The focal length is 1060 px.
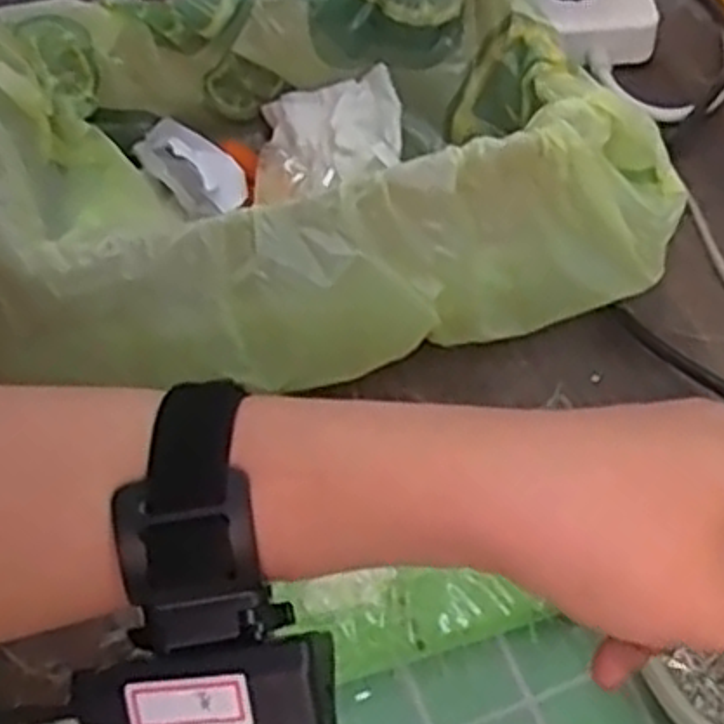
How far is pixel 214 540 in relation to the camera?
10.81 inches

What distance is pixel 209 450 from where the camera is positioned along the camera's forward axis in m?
0.278

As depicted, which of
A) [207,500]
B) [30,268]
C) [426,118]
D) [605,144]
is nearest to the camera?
[207,500]

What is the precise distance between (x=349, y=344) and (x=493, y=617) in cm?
11.9

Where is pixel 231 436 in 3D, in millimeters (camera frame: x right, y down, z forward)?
(-34, 19, 280)

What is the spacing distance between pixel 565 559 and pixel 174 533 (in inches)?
3.91

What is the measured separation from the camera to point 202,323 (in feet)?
1.336

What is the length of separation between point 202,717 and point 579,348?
0.260m

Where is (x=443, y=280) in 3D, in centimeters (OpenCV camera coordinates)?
(3.4, -3.4, 43.4)

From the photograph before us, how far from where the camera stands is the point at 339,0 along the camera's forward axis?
1.548ft

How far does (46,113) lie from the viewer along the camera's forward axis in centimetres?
45.1

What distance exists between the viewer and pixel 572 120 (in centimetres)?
42.4

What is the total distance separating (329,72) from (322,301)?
14.3cm

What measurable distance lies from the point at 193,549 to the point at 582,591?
10.0cm

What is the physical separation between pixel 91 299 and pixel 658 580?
0.224m

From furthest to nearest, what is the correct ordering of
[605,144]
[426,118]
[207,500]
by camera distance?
[426,118] → [605,144] → [207,500]

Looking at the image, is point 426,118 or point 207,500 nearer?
point 207,500

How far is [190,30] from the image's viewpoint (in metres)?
0.456

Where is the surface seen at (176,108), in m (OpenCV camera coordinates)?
(-0.088, -0.119, 0.490)

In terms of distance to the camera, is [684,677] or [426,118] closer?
[684,677]

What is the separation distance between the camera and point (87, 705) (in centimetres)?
30.6

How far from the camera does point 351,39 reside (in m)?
0.483

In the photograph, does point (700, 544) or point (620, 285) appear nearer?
point (700, 544)
